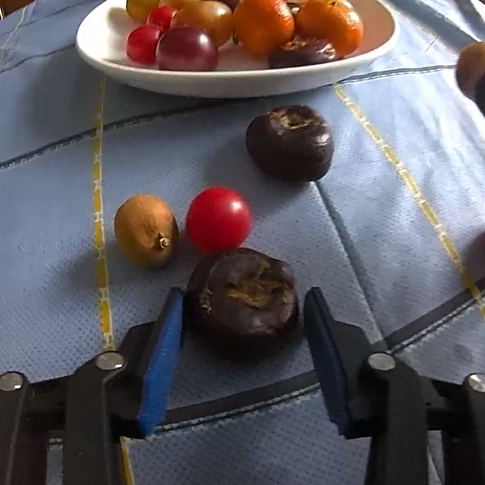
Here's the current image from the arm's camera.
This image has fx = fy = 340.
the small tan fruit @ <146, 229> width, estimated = 2.6 cm
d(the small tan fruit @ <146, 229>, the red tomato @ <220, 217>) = 2.9 cm
